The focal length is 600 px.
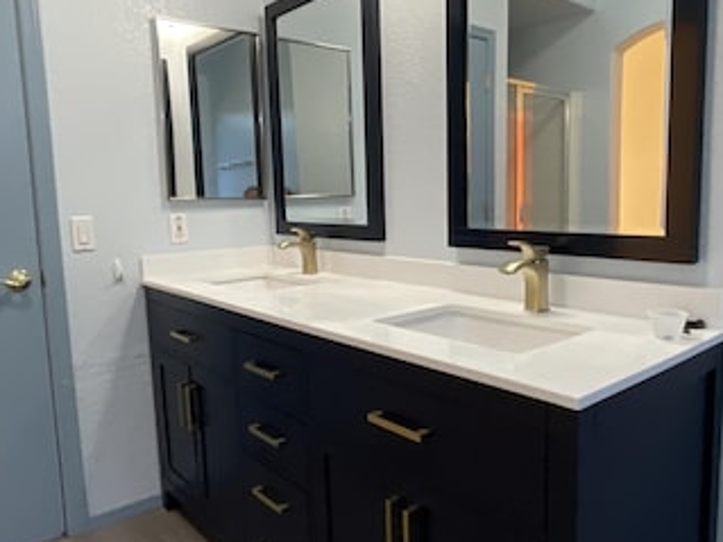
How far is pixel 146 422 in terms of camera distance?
233 cm

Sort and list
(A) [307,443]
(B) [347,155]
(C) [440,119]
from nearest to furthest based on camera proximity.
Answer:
1. (A) [307,443]
2. (C) [440,119]
3. (B) [347,155]

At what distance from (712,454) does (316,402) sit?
863mm

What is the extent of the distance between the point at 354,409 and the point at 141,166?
4.61 ft

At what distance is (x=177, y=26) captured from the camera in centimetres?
224

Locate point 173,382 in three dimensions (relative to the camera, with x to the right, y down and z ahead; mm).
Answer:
(-647, 387, 2151)

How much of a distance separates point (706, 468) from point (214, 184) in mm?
1901

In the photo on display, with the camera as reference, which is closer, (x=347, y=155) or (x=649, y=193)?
(x=649, y=193)

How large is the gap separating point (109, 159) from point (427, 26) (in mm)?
1204

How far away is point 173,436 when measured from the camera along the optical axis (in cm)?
222

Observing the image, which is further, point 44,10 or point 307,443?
point 44,10

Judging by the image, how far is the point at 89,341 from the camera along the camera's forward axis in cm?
219

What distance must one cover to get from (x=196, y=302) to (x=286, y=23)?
44.7 inches

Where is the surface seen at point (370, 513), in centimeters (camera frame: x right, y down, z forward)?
(3, 52, 128)

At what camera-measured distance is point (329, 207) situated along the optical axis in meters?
2.21

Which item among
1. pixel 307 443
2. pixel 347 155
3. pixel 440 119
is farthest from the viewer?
pixel 347 155

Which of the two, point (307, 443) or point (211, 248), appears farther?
point (211, 248)

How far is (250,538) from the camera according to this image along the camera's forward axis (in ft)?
5.82

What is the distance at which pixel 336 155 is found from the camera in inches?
84.2

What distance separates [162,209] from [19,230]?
47cm

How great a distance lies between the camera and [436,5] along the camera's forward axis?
170 centimetres

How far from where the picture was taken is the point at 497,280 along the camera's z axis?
5.32 feet

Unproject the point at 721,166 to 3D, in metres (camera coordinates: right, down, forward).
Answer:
(0.73, -0.21, 1.15)
